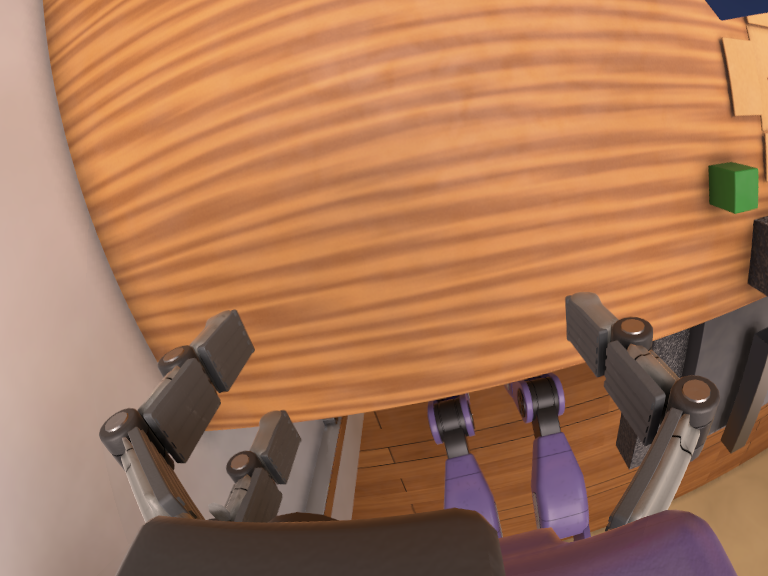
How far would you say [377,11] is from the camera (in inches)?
10.27

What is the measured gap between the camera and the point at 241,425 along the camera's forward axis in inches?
17.60

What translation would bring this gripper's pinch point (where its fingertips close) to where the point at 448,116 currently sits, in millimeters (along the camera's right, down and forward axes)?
(43, -172, 145)

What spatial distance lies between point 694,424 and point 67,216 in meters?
0.495

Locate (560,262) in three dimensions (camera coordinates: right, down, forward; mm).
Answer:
(173, -25, 344)

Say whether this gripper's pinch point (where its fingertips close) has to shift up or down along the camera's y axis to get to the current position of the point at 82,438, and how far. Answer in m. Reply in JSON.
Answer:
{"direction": "down", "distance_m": 0.121}

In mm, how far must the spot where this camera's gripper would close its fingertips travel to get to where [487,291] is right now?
227

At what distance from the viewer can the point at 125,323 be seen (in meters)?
0.373

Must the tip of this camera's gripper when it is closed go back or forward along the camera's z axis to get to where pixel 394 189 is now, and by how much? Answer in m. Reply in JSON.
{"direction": "forward", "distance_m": 0.173}

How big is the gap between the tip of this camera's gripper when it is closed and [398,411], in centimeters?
130.6

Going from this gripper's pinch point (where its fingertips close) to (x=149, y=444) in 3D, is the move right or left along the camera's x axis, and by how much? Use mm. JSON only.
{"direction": "left", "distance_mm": 71}

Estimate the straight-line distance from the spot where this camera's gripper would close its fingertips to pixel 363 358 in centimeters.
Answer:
25.0

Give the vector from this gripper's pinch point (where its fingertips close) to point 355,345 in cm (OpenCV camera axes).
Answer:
(-4.2, 3.3, 23.7)

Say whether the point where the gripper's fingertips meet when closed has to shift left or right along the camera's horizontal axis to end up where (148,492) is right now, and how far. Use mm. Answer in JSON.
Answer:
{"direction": "left", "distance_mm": 60}

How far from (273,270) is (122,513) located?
1.023 feet

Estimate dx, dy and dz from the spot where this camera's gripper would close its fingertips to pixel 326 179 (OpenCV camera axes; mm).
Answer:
(-63, -122, 171)

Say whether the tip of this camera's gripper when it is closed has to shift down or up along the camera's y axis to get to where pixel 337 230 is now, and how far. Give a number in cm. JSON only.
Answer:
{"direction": "up", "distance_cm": 7.9}

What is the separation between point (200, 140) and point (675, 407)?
0.381 meters

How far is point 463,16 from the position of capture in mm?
259

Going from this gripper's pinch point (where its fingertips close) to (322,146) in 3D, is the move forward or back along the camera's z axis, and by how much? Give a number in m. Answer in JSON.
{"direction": "forward", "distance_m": 0.159}
